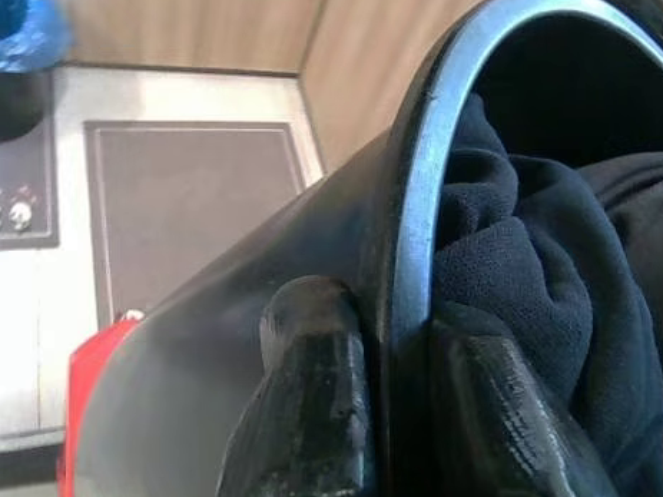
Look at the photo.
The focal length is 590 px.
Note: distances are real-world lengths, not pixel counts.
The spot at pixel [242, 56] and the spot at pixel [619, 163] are 46 inches apart.
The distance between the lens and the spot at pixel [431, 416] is 3 inches.
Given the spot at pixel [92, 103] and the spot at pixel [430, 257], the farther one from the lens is the spot at pixel [92, 103].
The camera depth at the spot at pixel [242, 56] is 50 inches.
